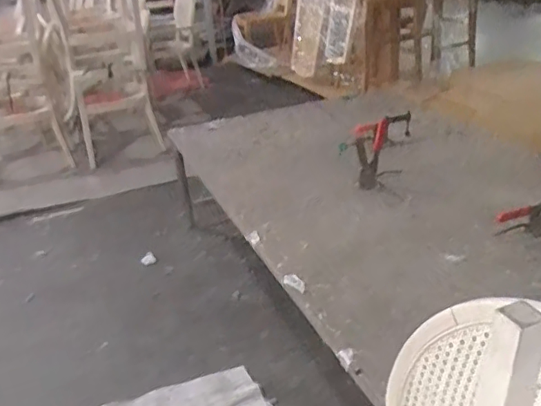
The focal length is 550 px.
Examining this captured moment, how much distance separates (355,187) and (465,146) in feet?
1.857

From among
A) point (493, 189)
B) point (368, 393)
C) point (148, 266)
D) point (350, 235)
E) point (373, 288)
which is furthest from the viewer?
point (148, 266)

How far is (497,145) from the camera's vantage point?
7.111ft

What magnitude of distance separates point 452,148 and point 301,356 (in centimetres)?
98.4

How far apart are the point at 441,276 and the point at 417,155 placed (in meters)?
0.854

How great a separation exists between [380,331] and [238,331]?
1.042 meters

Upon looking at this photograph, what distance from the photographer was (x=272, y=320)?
214.4 centimetres

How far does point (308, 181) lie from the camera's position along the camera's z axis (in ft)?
6.445

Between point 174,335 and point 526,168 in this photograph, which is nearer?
point 526,168

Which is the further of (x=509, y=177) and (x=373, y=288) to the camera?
(x=509, y=177)

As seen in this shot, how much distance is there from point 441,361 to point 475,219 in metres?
0.981

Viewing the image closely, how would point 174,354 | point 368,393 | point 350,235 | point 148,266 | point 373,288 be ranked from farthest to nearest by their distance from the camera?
1. point 148,266
2. point 174,354
3. point 350,235
4. point 373,288
5. point 368,393

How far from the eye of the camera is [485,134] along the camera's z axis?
2296mm

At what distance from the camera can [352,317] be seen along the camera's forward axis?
124.4cm

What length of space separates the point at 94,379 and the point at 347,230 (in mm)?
1076

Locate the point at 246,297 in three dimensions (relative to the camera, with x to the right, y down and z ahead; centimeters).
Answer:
(-10.0, 39.6, 227.9)

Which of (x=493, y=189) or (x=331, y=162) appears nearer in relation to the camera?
(x=493, y=189)

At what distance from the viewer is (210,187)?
1839mm

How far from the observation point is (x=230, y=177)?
184.4 centimetres

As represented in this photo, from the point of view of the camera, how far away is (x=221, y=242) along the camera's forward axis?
2.656 m

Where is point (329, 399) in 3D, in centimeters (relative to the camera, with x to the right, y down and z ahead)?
(19.2, 64.1, 179.1)

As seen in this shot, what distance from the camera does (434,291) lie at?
4.277 feet

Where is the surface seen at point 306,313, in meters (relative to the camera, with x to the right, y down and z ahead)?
(0.087, 0.266, 1.318)
